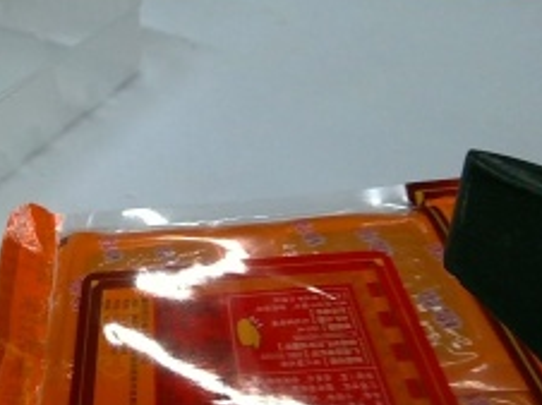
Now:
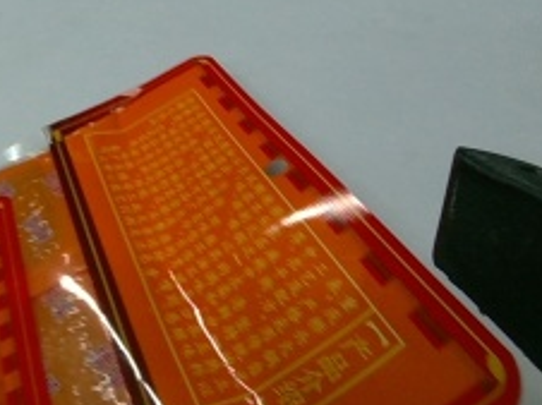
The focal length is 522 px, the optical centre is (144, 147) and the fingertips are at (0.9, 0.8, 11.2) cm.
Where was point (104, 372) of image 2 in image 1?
out of view
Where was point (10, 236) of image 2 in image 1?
[405, 306]
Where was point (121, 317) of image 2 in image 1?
out of view
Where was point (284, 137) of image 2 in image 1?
out of view
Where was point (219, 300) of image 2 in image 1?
out of view
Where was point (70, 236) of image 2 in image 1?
[490, 340]
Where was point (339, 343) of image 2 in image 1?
out of view
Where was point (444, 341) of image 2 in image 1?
out of view
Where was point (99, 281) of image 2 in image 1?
out of view
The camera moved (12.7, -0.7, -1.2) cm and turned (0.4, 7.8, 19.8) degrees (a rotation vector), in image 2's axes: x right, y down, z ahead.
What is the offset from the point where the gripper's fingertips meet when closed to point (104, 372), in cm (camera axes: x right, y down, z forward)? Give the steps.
In image 1: out of view, so can't triangulate
Depth ≈ 14.8 cm
Right of the camera = (x - centre x) * depth / focal length = (104 - 144) * 14.8 / 522 = -1.1 cm
Down from the camera = (y - centre y) * depth / focal length = (372 - 147) * 14.8 / 522 = 6.4 cm
From the fingertips = (right, down, depth) - fingertips = (-1.1, 6.4, 14.8) - (0.9, 0.8, 11.2) = (-2.0, 5.6, 3.6) cm
Between the fingers? no
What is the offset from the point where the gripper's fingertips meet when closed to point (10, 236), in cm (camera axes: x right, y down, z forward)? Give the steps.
In image 1: (405, 306)
Lens distortion: small
Corrected for the turn = (405, 306) rotated by (-0.4, -7.8, -19.8) degrees = (359, 220)
Parallax in x = 359 - 10 = 349 px
Pixels from centre = 359 - 144 = 215 px
Depth = (focal length * move right - pixels from centre * move ahead) / parallax = (522 * 12.7 - 215 * (-1.2)) / 349 = (6629.4 - (-258)) / 349 = 6887.4 / 349 = 19.7 cm
Right of the camera = (x - centre x) * depth / focal length = (10 - 144) * 19.7 / 522 = -5.1 cm
Down from the camera = (y - centre y) * depth / focal length = (236 - 147) * 19.7 / 522 = 3.4 cm
From the fingertips = (right, down, depth) - fingertips = (-5.1, 3.4, 19.7) - (0.9, 0.8, 11.2) = (-6.0, 2.6, 8.5) cm
Between the fingers? no
